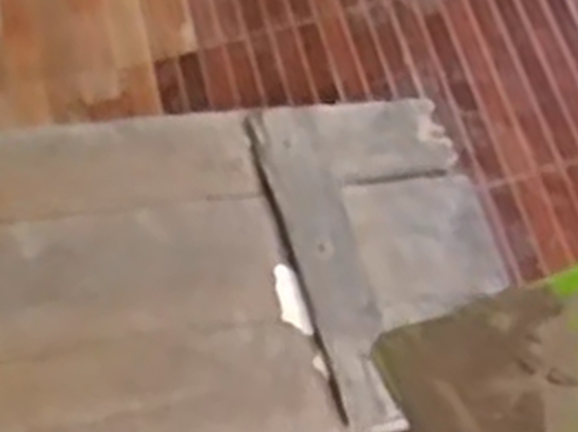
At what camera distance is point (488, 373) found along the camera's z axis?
360 millimetres

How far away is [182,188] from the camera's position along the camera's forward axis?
5.570 feet

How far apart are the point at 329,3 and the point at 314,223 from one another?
48.4 cm

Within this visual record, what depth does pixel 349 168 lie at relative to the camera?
177.5 cm

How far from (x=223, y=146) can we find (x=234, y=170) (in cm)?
4.2

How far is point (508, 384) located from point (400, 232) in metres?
1.353

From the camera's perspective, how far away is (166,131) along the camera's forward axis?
5.737 feet

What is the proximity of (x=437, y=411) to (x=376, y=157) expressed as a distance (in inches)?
56.51

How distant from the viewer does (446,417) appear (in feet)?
1.190

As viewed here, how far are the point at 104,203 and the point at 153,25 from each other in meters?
0.485

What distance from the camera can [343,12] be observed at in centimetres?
203.7

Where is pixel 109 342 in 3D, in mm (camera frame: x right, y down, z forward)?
(-218, 154, 1551)

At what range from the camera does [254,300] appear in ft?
5.334

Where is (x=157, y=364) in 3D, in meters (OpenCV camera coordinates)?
(-0.159, 0.182, 1.551)

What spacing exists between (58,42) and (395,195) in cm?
67.2

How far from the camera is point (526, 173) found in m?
1.833

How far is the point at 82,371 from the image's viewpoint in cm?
152.4

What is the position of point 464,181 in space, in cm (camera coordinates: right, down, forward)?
(24.6, -4.8, 175.0)
